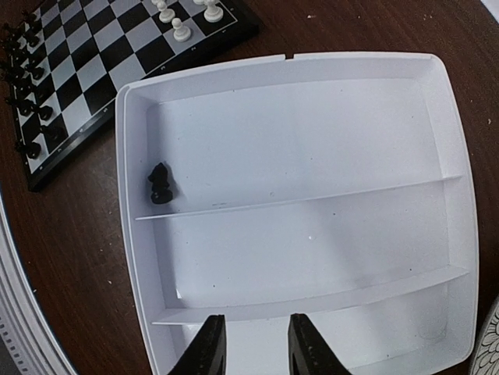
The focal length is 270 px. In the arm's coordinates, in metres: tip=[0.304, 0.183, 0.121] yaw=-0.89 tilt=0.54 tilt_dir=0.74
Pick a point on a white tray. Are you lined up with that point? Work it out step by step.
White tray: at (331, 250)
Spot straight below the gripper: (262, 273)
Offset right in the image ≈ 0.056 m
Offset up in the image ≈ 0.017 m
Image right, in the arm's axes = (cos(yaw), sin(yaw)) = (cos(-0.89), sin(-0.89)) = (0.629, -0.777)
Image up, in the arm's axes = (-sin(yaw), cos(yaw)) = (0.777, 0.629)
Move = offset right × image right + offset up × image up = 0.056 × (0.629, -0.777) + 0.017 × (0.777, 0.629) = (0.048, -0.033) m
New position = tip + move = (0.304, 0.183) + (0.048, -0.033) = (0.352, 0.150) m
Distance to move = √(0.048² + (-0.033)²) = 0.058 m
Lined up (within 0.02 m)? 0.058 ≥ 0.02, so no
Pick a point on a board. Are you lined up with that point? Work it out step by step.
Board: at (99, 46)
Spot straight below the gripper: (262, 273)
Offset right in the image ≈ -0.160 m
Offset up in the image ≈ 0.215 m
Image right, in the arm's axes = (cos(yaw), sin(yaw)) = (cos(-0.89), sin(-0.89)) = (0.629, -0.777)
Image up, in the arm's axes = (-sin(yaw), cos(yaw)) = (0.777, 0.629)
Move = offset right × image right + offset up × image up = -0.160 × (0.629, -0.777) + 0.215 × (0.777, 0.629) = (0.066, 0.260) m
New position = tip + move = (0.304, 0.183) + (0.066, 0.260) = (0.370, 0.443) m
Distance to move = √(0.066² + 0.260²) = 0.268 m
Lined up (within 0.02 m)? 0.268 ≥ 0.02, so no
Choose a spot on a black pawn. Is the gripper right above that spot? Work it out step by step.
Black pawn: at (32, 148)
Spot straight below the gripper: (262, 273)
Offset right in the image ≈ -0.229 m
Offset up in the image ≈ 0.110 m
Image right, in the arm's axes = (cos(yaw), sin(yaw)) = (cos(-0.89), sin(-0.89)) = (0.629, -0.777)
Image up, in the arm's axes = (-sin(yaw), cos(yaw)) = (0.777, 0.629)
Move = offset right × image right + offset up × image up = -0.229 × (0.629, -0.777) + 0.110 × (0.777, 0.629) = (-0.059, 0.247) m
New position = tip + move = (0.304, 0.183) + (-0.059, 0.247) = (0.245, 0.430) m
Distance to move = √((-0.059)² + 0.247²) = 0.254 m
Lined up (within 0.02 m)? 0.254 ≥ 0.02, so no
